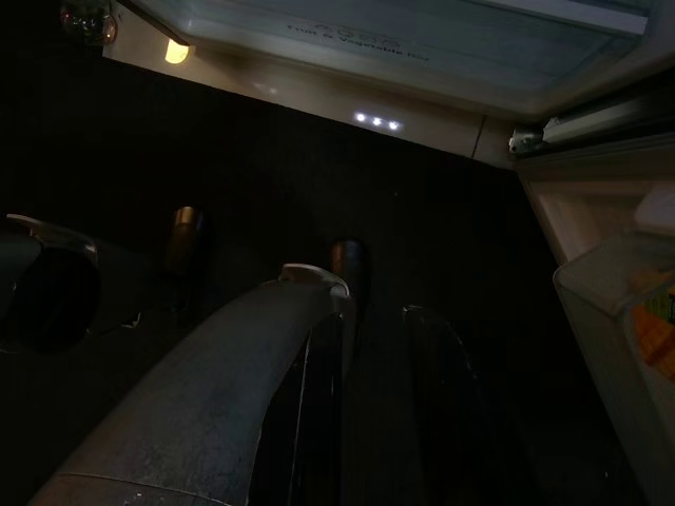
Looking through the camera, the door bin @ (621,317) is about 8.5 inches away.
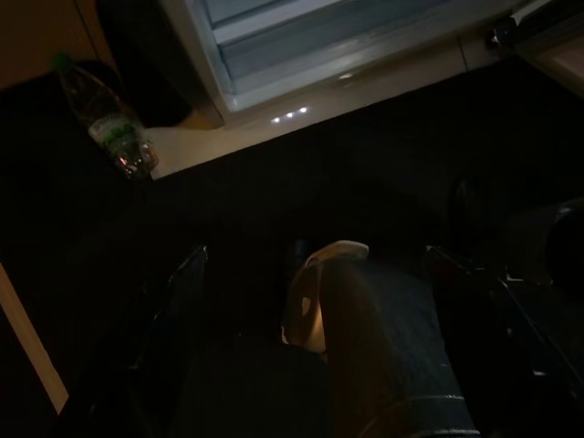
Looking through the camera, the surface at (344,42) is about 19.1 inches away.
